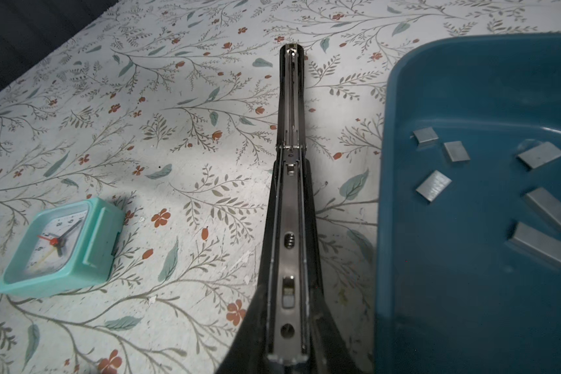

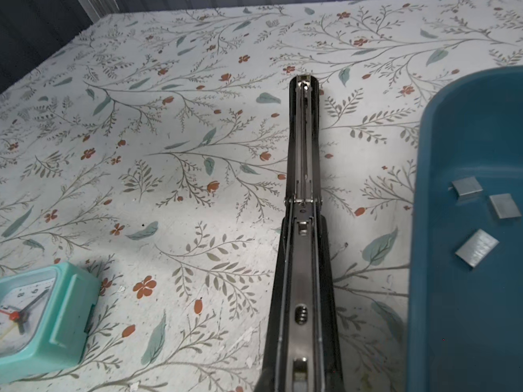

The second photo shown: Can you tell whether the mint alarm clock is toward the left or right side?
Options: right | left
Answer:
left
